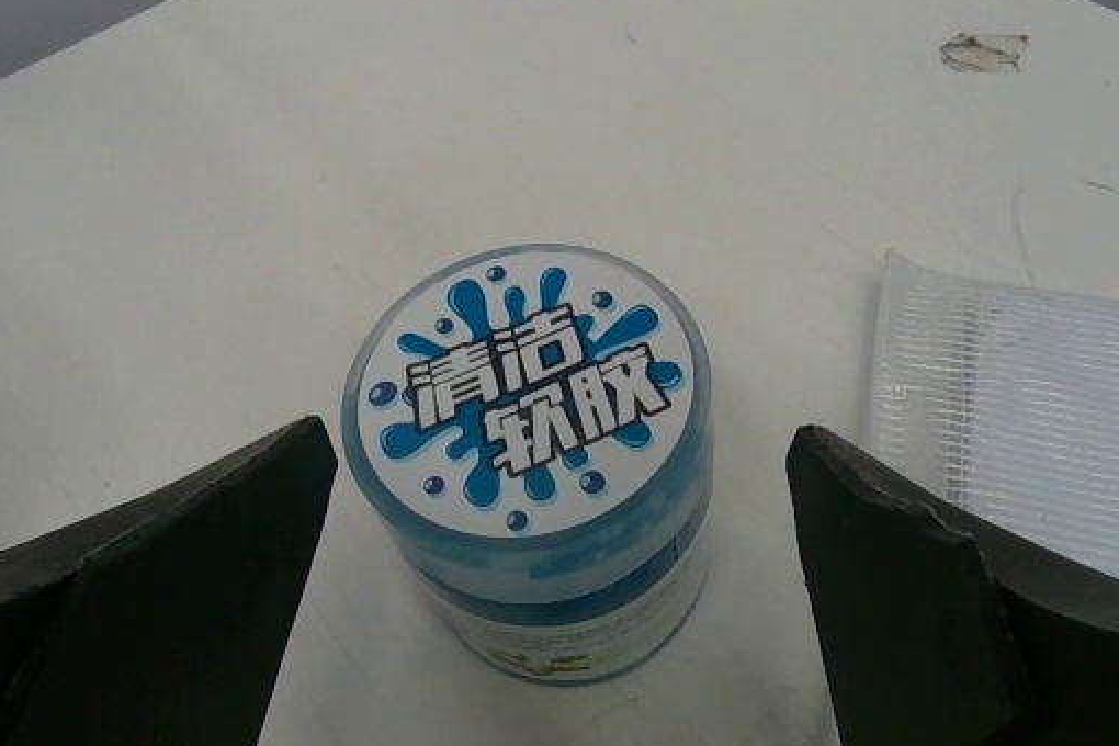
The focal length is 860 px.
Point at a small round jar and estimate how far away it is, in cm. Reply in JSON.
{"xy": [532, 446], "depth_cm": 13.8}
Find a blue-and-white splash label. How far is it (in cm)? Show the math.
Pixel: (527, 391)
Edge pixels: (374, 464), (679, 323)
Size in pixels = √((679 - 374)² + (464 - 323)²) = 336 px
Actual size ≈ 5.6 cm
Distance = focal length × actual size / size in pixels = 860 × 5.6 / 336 = 14.3 cm
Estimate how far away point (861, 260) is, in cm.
24.6
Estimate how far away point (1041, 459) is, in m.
0.201
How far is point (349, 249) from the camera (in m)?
0.266
